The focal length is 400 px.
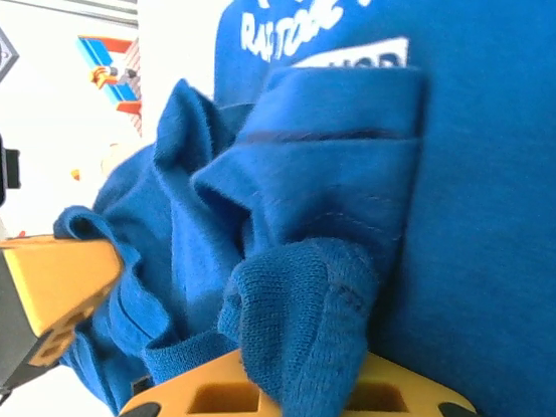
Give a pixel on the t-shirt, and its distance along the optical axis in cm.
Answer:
[476, 175], 6.5 cm

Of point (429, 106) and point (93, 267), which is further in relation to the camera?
point (93, 267)

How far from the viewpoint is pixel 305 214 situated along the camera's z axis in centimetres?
7.8

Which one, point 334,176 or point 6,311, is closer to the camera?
point 334,176

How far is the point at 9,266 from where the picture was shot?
0.153 m

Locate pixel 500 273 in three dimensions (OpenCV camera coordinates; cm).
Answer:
(3.6, 1.1, 6.2)

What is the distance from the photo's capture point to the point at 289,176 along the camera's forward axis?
7.7 cm

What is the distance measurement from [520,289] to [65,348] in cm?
18.2

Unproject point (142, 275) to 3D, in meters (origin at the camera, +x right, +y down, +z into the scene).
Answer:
(-0.052, 0.026, 0.154)

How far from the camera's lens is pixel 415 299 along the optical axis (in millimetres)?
74

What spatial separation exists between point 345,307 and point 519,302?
0.027m

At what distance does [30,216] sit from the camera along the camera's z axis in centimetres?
64.3

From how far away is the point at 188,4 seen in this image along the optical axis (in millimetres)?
359

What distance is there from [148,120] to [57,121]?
0.193 m

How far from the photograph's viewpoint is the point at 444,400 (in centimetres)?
6.3

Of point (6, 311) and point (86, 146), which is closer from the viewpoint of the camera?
point (6, 311)

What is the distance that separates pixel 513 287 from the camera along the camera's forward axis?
60 mm
